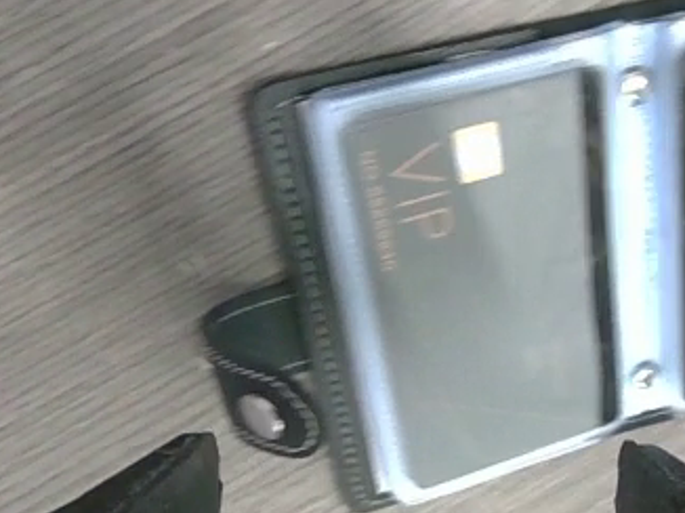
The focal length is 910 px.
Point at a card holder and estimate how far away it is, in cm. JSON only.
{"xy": [595, 198], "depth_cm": 19.2}
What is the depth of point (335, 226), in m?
0.182
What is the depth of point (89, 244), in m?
0.176
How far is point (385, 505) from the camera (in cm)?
22.5
